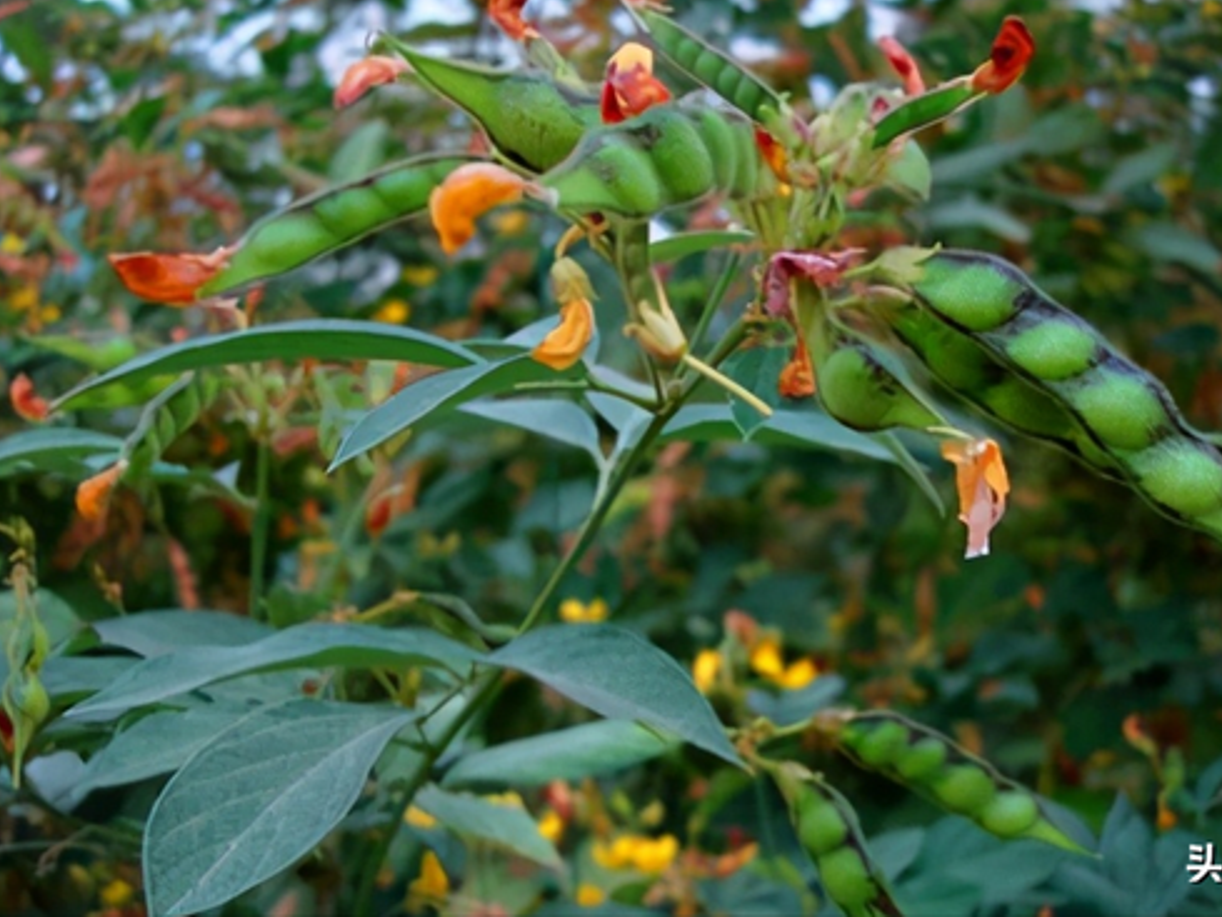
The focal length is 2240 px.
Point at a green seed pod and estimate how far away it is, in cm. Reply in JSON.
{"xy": [1073, 391], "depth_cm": 29.6}
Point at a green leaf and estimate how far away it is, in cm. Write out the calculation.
Location: (286, 351)
Opposite edges: (61, 401), (471, 351)
Apparent span = √((471 − 61)² + (401 − 351)²) = 413 px
Real span ≈ 5.9 cm
Depth = focal length × real span / apparent span = 2240 × 5.9 / 413 = 32.0 cm
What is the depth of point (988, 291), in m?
0.298
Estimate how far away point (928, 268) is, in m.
0.303
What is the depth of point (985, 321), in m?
0.298
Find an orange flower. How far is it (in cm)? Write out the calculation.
Location: (978, 488)
Opposite edges: (975, 441), (985, 553)
Apparent span = √((985 − 975)² + (553 − 441)²) = 112 px
Real span ≈ 1.5 cm
Depth = focal length × real span / apparent span = 2240 × 1.5 / 112 = 30.0 cm
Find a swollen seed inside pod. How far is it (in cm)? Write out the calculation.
Location: (1120, 411)
Opposite edges: (1078, 391), (1163, 428)
Apparent span = √((1163 − 1078)² + (428 − 391)²) = 93 px
Real span ≈ 1.2 cm
Depth = focal length × real span / apparent span = 2240 × 1.2 / 93 = 28.9 cm
